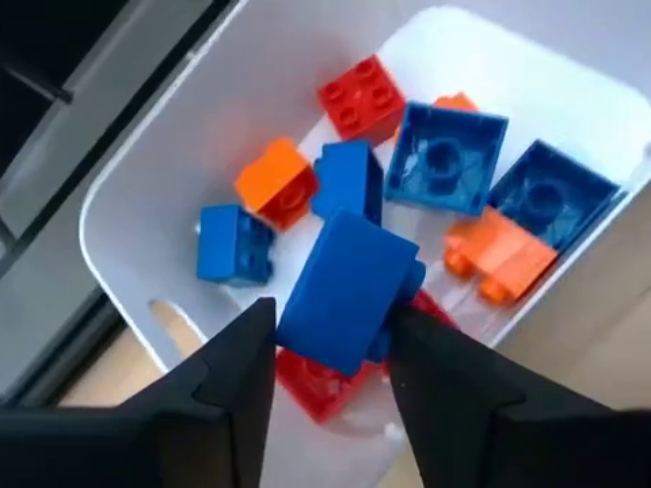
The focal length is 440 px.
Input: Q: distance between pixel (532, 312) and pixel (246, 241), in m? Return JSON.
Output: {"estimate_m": 0.121}
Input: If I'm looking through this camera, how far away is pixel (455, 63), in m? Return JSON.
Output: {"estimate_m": 0.210}
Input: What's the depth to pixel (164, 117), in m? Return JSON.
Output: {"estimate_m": 0.162}
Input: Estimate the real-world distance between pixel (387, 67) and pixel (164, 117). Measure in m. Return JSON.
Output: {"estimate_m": 0.115}
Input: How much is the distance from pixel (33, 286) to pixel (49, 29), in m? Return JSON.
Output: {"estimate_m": 0.873}
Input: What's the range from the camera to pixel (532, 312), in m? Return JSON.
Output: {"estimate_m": 0.181}
